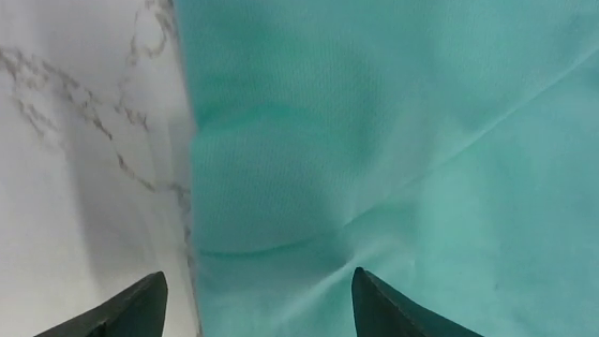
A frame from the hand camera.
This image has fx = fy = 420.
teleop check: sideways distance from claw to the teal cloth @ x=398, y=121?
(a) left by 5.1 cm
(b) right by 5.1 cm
(b)
